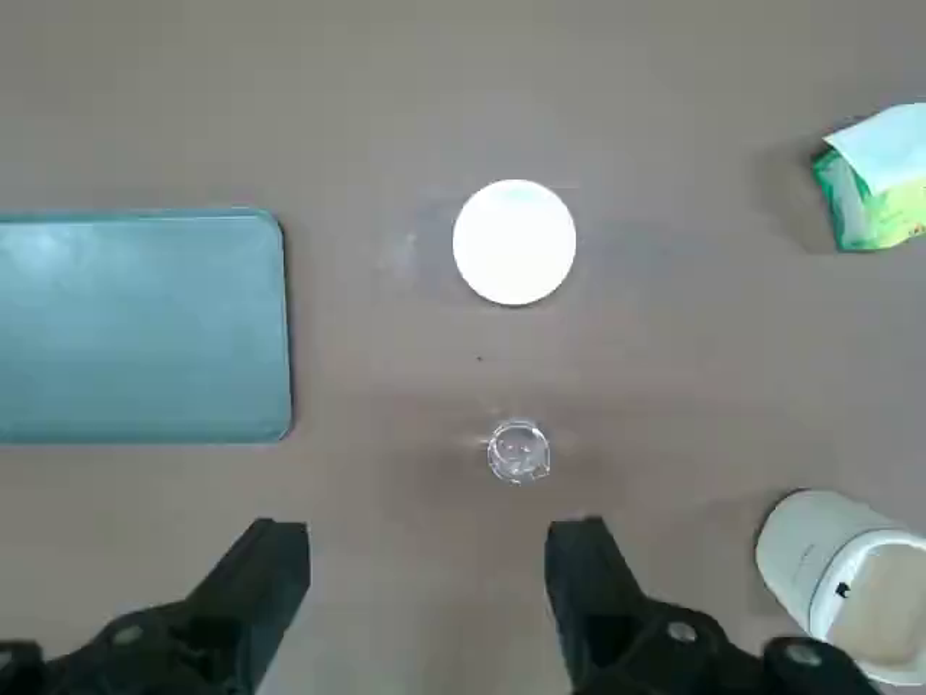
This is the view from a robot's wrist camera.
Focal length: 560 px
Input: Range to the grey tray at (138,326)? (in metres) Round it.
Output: 0.60
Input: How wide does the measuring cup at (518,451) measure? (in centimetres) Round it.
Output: 7
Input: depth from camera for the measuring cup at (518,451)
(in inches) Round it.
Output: 24
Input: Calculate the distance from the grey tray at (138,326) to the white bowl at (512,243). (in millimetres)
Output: 414
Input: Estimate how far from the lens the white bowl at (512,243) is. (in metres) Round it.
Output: 0.58
